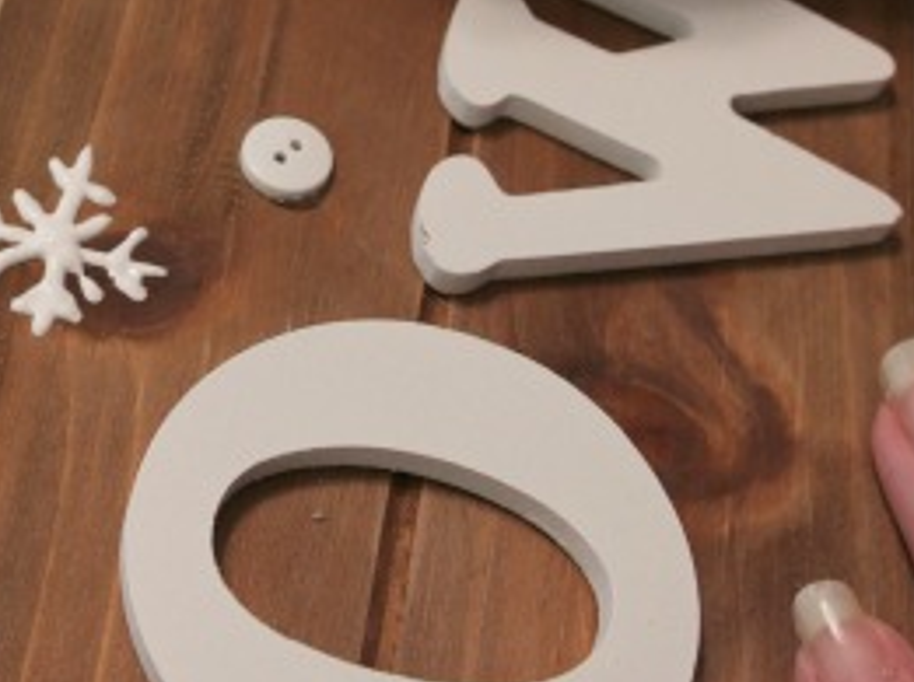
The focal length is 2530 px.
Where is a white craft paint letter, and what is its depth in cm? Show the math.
Pixel: (632, 99)
Edge pixels: (457, 12), (891, 229)
Size in the image = √((891 − 457)² + (229 − 12)²) = 485 px
Physical size ≈ 6.8 cm
Distance = focal length × physical size ÷ size in the image = 2530 × 6.8 ÷ 485 = 35.5 cm
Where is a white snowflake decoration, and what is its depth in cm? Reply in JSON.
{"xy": [57, 246], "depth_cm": 33.2}
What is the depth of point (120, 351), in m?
0.327
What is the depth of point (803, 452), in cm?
33.1
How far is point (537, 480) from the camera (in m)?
0.319
